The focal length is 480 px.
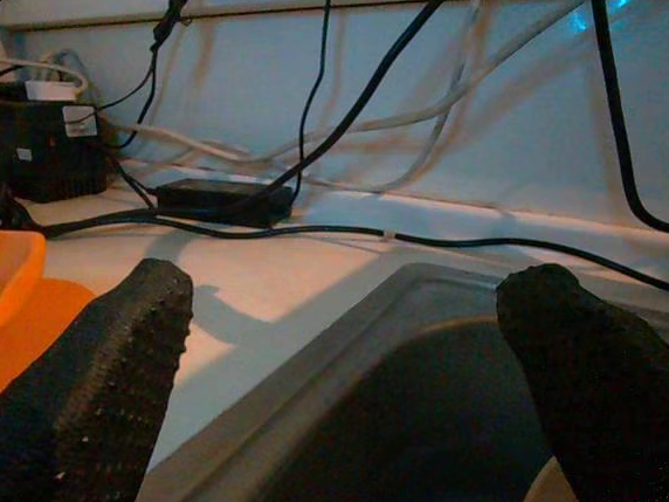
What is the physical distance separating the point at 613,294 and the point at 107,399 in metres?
0.336

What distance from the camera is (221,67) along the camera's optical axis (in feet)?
1.547

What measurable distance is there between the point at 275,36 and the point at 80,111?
10.02 inches

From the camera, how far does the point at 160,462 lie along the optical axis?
0.167 metres

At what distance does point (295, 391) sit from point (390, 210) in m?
0.245

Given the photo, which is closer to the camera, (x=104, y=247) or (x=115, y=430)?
(x=115, y=430)

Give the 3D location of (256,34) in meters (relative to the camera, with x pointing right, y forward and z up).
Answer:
(-0.073, 0.439, 0.204)

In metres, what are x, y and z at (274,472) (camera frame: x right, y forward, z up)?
(-0.022, 0.174, -0.082)

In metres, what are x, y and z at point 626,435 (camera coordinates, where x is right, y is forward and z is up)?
(0.043, 0.070, -0.027)

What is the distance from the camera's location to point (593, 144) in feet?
1.116

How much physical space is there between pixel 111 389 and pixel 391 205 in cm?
37.5

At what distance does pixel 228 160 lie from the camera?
496mm

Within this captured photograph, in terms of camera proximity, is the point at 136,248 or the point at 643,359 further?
the point at 136,248

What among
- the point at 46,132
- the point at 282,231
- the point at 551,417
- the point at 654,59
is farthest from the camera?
the point at 46,132

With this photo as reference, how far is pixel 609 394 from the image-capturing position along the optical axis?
7.3 centimetres

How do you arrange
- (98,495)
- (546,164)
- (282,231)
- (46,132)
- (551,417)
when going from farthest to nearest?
(46,132)
(282,231)
(546,164)
(551,417)
(98,495)

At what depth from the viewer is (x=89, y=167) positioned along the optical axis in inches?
21.09

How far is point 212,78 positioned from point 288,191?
0.147m

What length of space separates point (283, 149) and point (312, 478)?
320 millimetres

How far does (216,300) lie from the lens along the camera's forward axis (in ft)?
0.978

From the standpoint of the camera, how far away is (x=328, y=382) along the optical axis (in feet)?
0.730

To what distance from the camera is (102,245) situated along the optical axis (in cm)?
38.8

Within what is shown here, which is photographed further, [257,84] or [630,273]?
[257,84]
